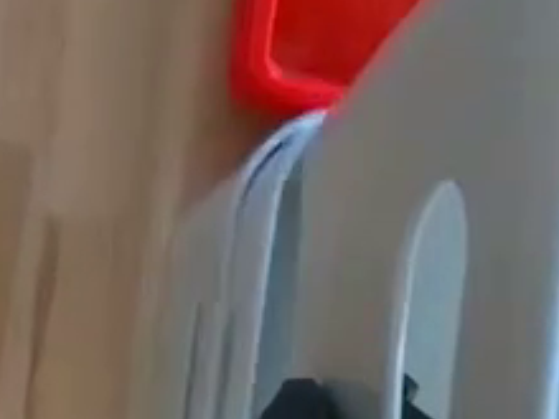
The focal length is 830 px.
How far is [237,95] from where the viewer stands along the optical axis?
0.305m

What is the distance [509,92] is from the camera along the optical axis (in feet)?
0.228

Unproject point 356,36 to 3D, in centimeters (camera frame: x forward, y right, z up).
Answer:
(31.5, 2.9, 6.4)

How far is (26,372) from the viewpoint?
27.4 cm

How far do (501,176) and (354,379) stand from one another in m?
0.035

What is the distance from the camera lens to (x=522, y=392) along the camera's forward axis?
2.37 inches

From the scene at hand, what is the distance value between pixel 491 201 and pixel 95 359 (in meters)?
0.235

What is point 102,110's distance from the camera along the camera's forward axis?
0.945 ft

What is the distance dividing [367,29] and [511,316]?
0.865 ft

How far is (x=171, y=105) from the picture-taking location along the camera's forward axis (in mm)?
298

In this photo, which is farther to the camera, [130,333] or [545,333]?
[130,333]

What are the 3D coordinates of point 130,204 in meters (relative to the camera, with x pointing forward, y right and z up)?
(0.290, -0.052, 0.001)

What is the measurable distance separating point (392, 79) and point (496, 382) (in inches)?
1.84

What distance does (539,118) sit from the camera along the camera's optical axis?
0.209 feet

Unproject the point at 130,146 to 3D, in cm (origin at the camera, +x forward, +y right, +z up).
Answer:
(29.1, -5.2, 2.2)

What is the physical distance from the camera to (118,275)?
0.287m

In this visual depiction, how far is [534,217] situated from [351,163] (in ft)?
0.168

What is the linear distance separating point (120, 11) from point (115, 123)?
39 mm

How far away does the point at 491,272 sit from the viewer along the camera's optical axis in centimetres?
6.7
